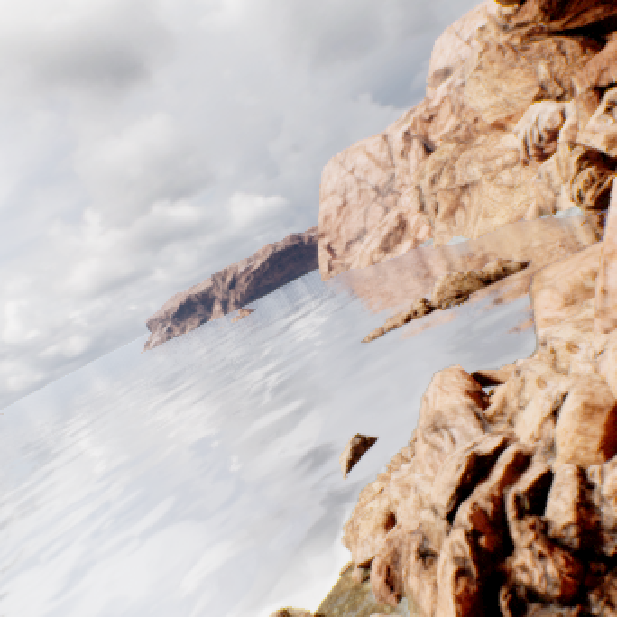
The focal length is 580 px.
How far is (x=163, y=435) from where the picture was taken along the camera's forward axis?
203 ft

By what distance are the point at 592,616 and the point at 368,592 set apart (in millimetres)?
7871

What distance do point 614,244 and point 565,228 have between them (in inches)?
2281

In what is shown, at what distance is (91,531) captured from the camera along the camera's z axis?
135 feet

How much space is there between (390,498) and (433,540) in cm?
349

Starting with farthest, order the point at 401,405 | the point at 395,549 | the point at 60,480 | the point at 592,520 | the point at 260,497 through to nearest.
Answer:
the point at 60,480 > the point at 401,405 > the point at 260,497 > the point at 395,549 > the point at 592,520

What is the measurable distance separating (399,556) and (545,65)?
83637 mm

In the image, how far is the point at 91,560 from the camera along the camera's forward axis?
35490 millimetres

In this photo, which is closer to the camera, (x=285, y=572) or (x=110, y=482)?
(x=285, y=572)

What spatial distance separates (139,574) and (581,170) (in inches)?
2394

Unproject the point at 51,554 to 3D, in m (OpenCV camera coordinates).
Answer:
(-19.19, 18.40, 40.01)

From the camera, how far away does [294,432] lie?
41806 mm

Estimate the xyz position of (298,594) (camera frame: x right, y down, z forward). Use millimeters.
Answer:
(-471, 11346, 22041)

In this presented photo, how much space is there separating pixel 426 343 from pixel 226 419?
20.6 metres

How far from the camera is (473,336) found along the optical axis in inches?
1750

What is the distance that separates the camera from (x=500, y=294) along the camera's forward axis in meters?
52.4

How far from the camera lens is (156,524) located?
36.5 m

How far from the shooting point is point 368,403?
133 feet

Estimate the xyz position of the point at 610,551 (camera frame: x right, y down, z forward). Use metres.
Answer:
(6.73, 5.55, 13.38)

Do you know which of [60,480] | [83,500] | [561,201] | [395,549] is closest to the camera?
[395,549]

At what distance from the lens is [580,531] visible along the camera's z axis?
44.5 ft

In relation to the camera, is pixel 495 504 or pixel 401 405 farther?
pixel 401 405
